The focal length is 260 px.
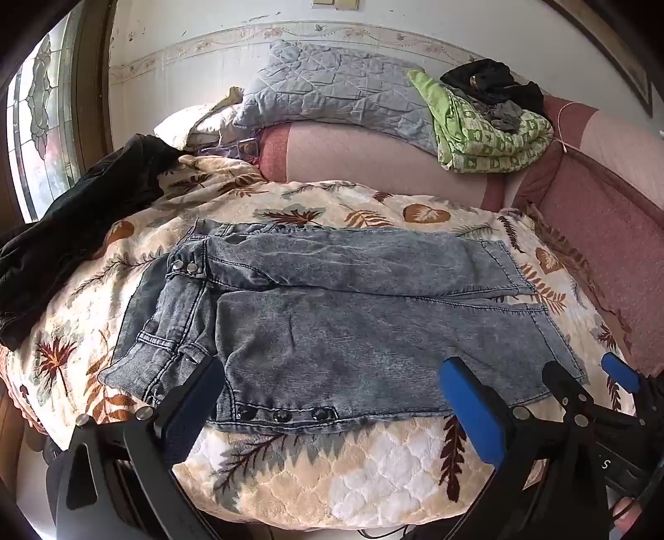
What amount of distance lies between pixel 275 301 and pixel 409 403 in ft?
0.641

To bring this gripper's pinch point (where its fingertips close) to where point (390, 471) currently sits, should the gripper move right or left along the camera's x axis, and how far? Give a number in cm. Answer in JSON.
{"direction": "right", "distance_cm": 5.3}

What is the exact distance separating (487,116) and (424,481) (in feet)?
2.771

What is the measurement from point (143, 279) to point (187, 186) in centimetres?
38.8

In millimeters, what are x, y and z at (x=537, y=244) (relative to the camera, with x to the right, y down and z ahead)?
(603, -123, 558)

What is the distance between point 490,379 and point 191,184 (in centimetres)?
75.1

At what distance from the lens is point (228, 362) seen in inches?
8.49

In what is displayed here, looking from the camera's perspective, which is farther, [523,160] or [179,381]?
[523,160]

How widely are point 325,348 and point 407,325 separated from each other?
10.1cm

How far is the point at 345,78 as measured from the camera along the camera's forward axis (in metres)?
0.557

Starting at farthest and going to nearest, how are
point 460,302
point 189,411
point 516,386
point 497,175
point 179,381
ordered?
point 497,175
point 460,302
point 516,386
point 179,381
point 189,411

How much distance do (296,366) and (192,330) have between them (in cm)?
11.8

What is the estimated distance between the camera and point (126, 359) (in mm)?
202

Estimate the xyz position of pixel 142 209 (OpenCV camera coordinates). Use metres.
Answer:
(-0.453, -0.185, 0.473)

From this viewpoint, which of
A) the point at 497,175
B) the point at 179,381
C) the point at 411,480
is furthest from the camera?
the point at 497,175

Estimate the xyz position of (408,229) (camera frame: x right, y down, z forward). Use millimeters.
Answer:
(159, -115, 494)

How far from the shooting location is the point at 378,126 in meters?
0.611

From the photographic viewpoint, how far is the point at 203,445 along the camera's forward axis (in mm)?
177

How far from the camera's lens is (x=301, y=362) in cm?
24.3

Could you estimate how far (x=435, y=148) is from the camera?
603mm

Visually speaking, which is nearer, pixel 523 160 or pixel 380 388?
pixel 380 388

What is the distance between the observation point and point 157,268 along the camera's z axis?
306mm

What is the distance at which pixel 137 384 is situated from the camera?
181 mm

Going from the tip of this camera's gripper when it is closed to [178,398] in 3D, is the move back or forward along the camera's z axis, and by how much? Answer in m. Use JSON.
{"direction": "back", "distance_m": 0.059}

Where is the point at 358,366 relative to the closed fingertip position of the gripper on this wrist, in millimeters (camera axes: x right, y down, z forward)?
(29, 47, 121)

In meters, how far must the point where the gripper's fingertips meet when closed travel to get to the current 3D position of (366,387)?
0.123

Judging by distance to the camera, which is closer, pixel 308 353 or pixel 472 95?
pixel 308 353
